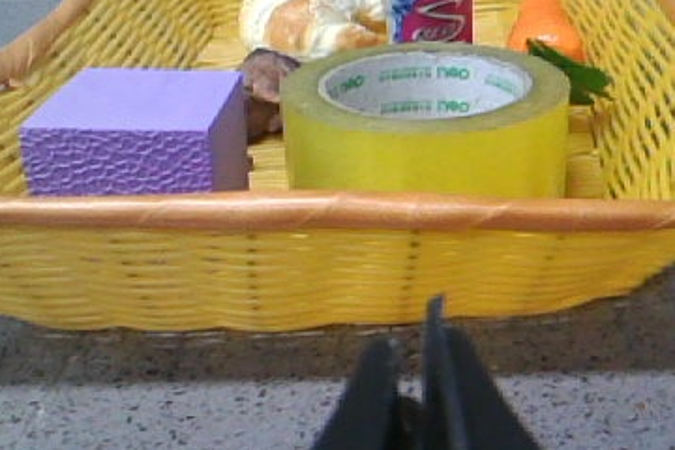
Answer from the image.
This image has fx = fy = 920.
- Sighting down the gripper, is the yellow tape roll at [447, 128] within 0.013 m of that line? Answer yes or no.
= no
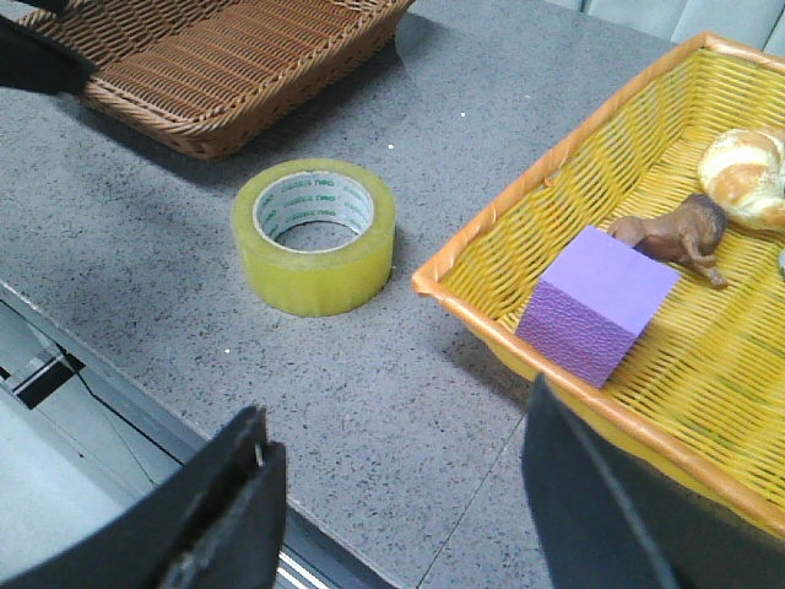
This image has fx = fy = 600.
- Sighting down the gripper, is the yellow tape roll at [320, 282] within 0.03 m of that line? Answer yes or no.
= no
